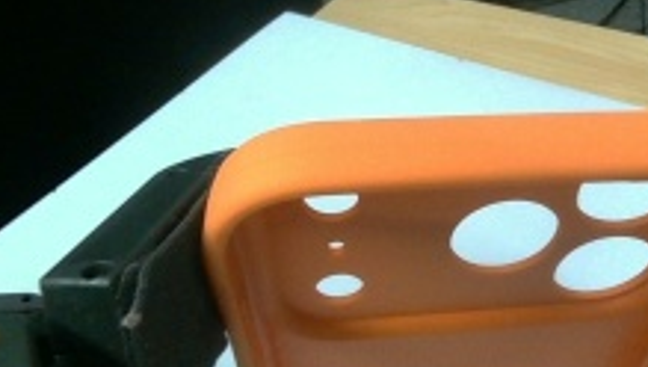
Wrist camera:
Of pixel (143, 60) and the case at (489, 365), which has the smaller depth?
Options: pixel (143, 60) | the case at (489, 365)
the case at (489, 365)
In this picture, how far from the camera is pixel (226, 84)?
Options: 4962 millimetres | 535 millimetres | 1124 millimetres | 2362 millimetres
535 millimetres
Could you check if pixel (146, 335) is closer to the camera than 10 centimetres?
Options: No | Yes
Yes
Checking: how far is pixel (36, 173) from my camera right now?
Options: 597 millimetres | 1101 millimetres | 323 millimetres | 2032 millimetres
1101 millimetres
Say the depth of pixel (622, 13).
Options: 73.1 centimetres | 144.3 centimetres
144.3 centimetres
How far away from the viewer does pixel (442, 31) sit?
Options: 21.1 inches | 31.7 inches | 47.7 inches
21.1 inches
